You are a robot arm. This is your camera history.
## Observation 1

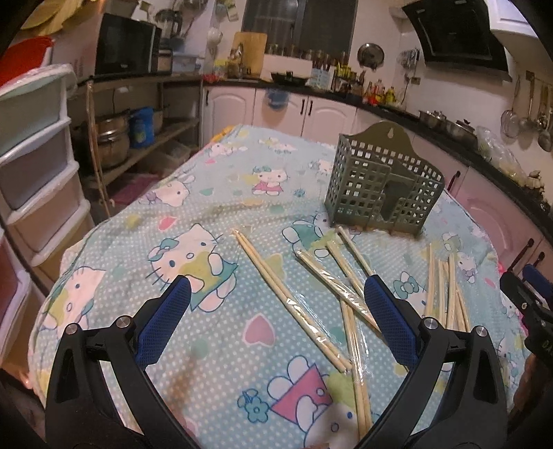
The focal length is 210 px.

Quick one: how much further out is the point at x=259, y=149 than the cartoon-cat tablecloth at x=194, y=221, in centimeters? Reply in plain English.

Relative to the camera, the point at x=259, y=149 is deeper than the cartoon-cat tablecloth at x=194, y=221 by 26.3cm.

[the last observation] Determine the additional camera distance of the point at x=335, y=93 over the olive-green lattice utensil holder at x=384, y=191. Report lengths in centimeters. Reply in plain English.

Behind the olive-green lattice utensil holder at x=384, y=191, at a greater camera distance, sits the point at x=335, y=93, by 142.7cm.

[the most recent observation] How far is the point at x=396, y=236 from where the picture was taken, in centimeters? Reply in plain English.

The point at x=396, y=236 sits 30.7cm from the camera.

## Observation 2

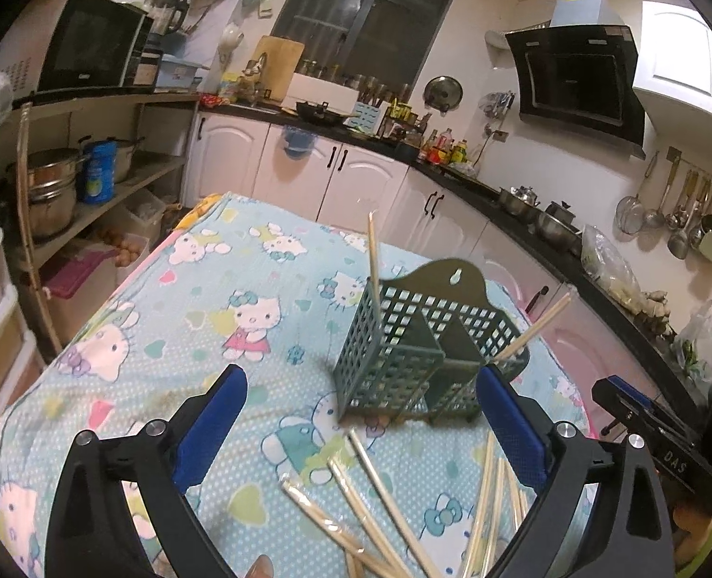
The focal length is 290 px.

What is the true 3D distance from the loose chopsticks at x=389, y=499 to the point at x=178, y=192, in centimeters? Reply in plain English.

As the crow flies, the loose chopsticks at x=389, y=499 to the point at x=178, y=192 is 170.2cm.

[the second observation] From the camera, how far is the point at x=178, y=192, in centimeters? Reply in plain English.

The point at x=178, y=192 is at a depth of 135.1cm.

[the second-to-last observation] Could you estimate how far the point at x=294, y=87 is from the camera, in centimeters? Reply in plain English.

From where the picture was taken, the point at x=294, y=87 is about 140.2cm away.

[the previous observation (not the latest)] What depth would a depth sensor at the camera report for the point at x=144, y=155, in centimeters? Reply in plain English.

The estimated depth of the point at x=144, y=155 from the camera is 83.1cm.

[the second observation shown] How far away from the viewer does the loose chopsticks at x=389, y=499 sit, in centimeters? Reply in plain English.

The loose chopsticks at x=389, y=499 lies at roughly 20.1cm from the camera.

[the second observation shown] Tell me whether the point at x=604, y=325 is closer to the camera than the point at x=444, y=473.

No

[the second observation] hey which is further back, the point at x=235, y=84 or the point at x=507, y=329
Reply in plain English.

Between the point at x=235, y=84 and the point at x=507, y=329, the more distant from the lens is the point at x=235, y=84.

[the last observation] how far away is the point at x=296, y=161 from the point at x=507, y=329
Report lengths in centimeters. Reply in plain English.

Going straight from the point at x=507, y=329 to the point at x=296, y=161 covers 145.4cm.

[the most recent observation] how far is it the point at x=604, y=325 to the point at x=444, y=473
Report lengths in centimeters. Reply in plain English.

The real-world distance between the point at x=604, y=325 and the point at x=444, y=473 is approximately 52.5cm.

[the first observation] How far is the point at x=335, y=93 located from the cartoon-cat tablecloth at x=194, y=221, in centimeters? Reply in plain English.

Measured point to point, the point at x=335, y=93 and the cartoon-cat tablecloth at x=194, y=221 are 200.5cm apart.

